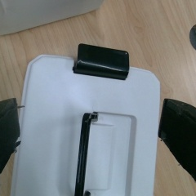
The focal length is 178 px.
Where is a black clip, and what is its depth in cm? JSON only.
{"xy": [101, 61], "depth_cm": 21.2}
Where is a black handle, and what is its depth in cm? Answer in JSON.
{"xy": [83, 154], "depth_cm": 17.6}
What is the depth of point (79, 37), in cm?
24.8
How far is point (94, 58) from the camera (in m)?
0.211
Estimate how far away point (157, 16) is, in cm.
27.2
